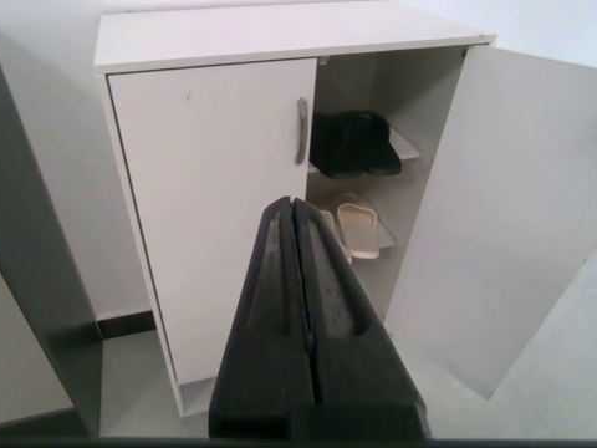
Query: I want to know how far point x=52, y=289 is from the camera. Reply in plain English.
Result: From the lens, point x=52, y=289 is about 71.9 centimeters away.
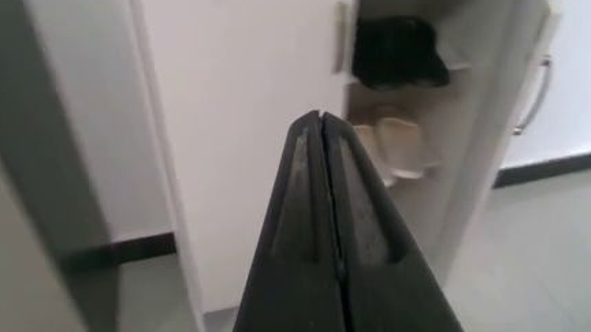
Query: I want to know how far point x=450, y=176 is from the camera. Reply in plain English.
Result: From the lens, point x=450, y=176 is about 92.3 centimeters away.
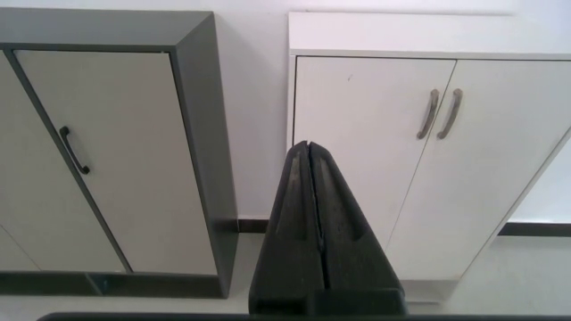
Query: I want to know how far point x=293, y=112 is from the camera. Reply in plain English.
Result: From the lens, point x=293, y=112 is about 51.4 centimeters away.
